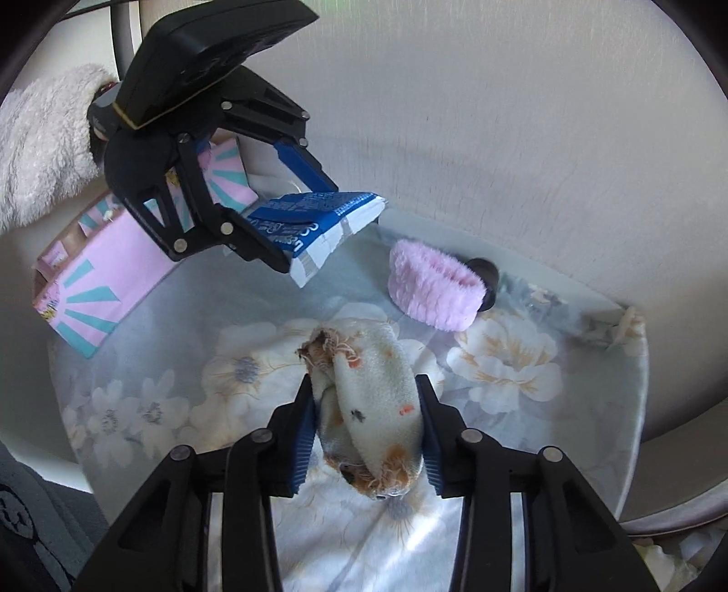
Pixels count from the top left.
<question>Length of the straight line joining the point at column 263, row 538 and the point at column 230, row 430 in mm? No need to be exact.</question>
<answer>175 millimetres</answer>
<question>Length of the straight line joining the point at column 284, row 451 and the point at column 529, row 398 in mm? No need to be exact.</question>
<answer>200 millimetres</answer>
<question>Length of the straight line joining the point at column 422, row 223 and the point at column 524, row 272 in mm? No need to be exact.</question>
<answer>118 millimetres</answer>
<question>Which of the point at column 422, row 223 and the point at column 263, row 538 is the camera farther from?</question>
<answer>the point at column 422, row 223</answer>
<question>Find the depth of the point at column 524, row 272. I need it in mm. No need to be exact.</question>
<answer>245 millimetres</answer>
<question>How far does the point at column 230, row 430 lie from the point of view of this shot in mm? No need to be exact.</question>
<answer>187 millimetres</answer>
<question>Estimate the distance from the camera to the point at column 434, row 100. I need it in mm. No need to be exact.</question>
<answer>186 millimetres</answer>
